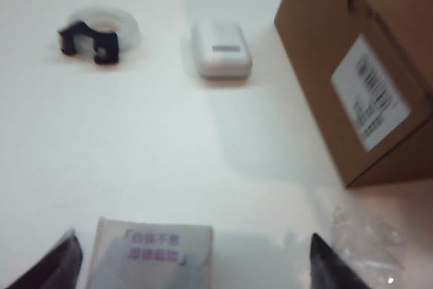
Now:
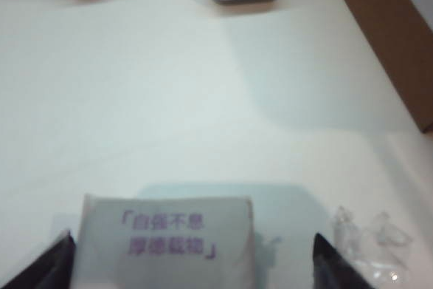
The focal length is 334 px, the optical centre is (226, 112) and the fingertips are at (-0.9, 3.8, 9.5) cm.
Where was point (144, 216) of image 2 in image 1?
[140, 234]
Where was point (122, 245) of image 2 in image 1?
[124, 252]
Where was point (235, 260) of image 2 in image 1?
[198, 267]
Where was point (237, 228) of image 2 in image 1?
[201, 246]
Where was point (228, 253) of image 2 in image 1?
[194, 262]
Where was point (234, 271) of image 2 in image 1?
[197, 274]
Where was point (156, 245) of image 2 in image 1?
[146, 254]
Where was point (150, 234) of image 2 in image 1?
[143, 246]
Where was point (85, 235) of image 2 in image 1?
[99, 244]
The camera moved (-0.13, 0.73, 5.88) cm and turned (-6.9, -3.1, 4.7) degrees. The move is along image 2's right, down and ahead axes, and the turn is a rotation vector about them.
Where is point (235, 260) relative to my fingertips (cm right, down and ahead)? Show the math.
Same point in image 1: (198, 267)
Lens distortion: small
With the camera's turn undone = (198, 267) rotated by (6.9, 3.1, -4.7) degrees = (228, 221)
Disparity in y = 221 - 260 = -39 px
Pixels from centre = 221 - 112 = 109 px
Depth = (focal length * move down - pixels from centre * move ahead) / disparity = (334 * 0.73 - 109 * 5.88) / (-39) = (243.82 - 640.92) / (-39) = -397.1 / (-39) = 10.2 cm
Right of the camera = (x - centre x) * depth / focal length = (235 - 226) * 10.2 / 334 = 0.3 cm
Down from the camera = (y - centre y) * depth / focal length = (260 - 112) * 10.2 / 334 = 4.5 cm
Offset = (right, down, depth) - fingertips = (0.3, 4.5, 10.2) - (-0.9, 3.8, 9.5) = (1.2, 0.7, 0.7) cm
Is that point where the fingertips would close? yes
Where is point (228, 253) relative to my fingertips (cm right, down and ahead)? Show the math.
Same point in image 1: (194, 262)
Lens distortion: small
With the camera's turn undone = (194, 262) rotated by (6.9, 3.1, -4.7) degrees = (223, 217)
Disparity in y = 217 - 253 = -36 px
Pixels from centre = 217 - 112 = 105 px
Depth = (focal length * move down - pixels from centre * move ahead) / disparity = (334 * 0.73 - 105 * 5.88) / (-36) = (243.82 - 617.4) / (-36) = -373.58 / (-36) = 10.4 cm
Right of the camera = (x - centre x) * depth / focal length = (228 - 226) * 10.4 / 334 = 0.1 cm
Down from the camera = (y - centre y) * depth / focal length = (253 - 112) * 10.4 / 334 = 4.4 cm
Offset = (right, down, depth) - fingertips = (0.1, 4.4, 10.4) - (-0.9, 3.8, 9.5) = (1.0, 0.6, 0.9) cm
Is that point where the fingertips would close? maybe
